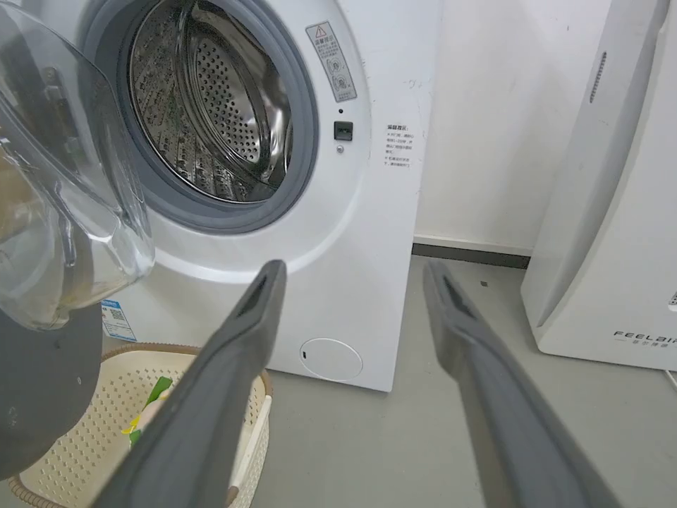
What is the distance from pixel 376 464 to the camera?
21.81 inches

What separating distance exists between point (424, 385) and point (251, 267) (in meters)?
0.405

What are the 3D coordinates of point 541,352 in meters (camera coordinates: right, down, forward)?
(0.441, 0.214, 0.738)

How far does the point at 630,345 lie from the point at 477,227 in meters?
0.437

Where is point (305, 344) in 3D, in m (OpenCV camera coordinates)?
(-0.058, 0.158, 0.609)

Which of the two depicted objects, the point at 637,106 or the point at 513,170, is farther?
the point at 513,170

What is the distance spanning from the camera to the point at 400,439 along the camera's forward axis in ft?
1.932

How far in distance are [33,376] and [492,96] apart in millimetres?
897

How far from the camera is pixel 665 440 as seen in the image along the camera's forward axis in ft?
1.849

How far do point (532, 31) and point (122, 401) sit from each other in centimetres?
104.9

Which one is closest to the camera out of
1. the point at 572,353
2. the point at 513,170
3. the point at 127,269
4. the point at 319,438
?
the point at 127,269

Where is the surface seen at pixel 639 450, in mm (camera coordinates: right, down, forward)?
(507, 332, 552)

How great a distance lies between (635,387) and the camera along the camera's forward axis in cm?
65.4

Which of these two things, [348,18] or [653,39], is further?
[653,39]

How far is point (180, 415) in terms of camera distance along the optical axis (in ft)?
0.220

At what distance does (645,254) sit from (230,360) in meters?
0.693

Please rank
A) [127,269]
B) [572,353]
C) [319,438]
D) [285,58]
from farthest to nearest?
[572,353]
[319,438]
[285,58]
[127,269]

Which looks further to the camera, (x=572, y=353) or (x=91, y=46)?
(x=572, y=353)

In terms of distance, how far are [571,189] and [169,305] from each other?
2.523ft

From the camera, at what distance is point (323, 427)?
608 millimetres

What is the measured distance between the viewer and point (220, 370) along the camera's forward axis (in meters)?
0.078

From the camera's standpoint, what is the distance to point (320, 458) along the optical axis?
56.5 cm

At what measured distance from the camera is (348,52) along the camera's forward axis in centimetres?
36.4
